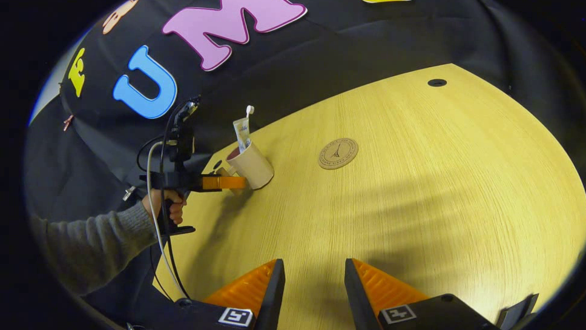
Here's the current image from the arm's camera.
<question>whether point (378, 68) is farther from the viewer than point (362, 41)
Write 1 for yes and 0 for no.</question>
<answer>1</answer>
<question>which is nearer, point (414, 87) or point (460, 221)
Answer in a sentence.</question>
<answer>Of point (414, 87) and point (460, 221), nearest the camera position is point (460, 221).</answer>
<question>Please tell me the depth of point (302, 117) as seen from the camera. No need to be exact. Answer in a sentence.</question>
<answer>The photo places point (302, 117) at a depth of 61 centimetres.</answer>
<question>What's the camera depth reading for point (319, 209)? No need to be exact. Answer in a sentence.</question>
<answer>In camera coordinates, point (319, 209) has a depth of 31 centimetres.</answer>
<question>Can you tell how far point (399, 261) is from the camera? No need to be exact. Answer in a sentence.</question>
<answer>Looking through the camera, point (399, 261) is about 18 centimetres away.</answer>
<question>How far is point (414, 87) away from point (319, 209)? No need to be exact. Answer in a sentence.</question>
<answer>Measured point to point, point (414, 87) and point (319, 209) are 44 centimetres apart.</answer>
